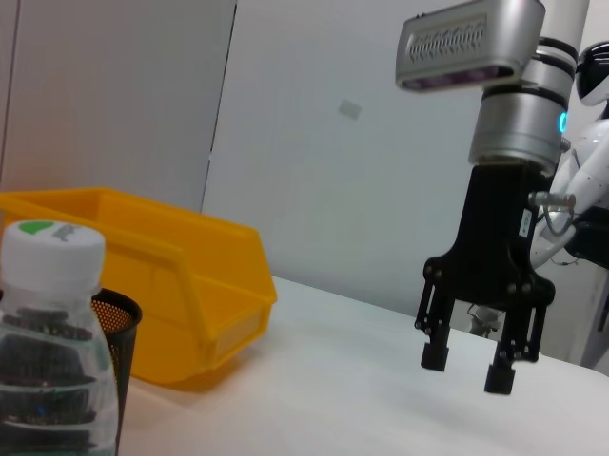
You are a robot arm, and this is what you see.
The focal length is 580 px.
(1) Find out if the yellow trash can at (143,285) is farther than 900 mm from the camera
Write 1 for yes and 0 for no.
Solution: 0
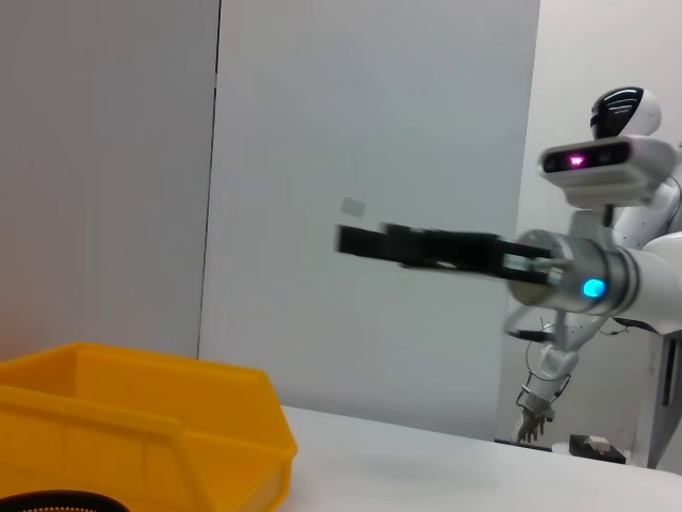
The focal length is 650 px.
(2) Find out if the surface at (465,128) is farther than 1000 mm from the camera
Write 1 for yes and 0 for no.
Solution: 0
